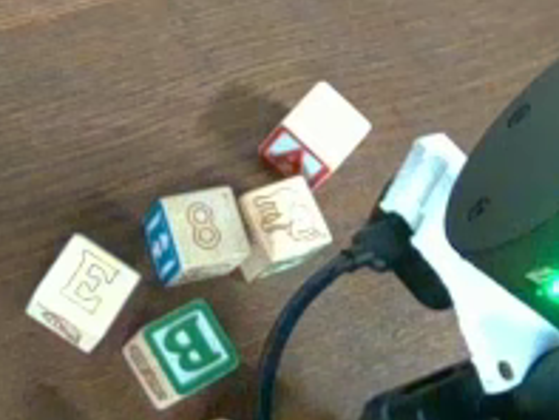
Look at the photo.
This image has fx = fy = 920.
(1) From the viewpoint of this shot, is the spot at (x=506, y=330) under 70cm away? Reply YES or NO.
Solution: YES
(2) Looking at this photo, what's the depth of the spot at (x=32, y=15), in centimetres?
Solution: 40.8
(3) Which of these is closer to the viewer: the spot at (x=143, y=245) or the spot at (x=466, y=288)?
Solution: spot at (x=466, y=288)
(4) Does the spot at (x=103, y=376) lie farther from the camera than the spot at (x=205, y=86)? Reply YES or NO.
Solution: NO
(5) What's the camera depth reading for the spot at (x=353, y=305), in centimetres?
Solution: 41.5
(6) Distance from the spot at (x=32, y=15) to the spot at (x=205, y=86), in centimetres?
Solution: 8.3
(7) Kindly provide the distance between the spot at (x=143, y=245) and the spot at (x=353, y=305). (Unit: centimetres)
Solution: 9.7
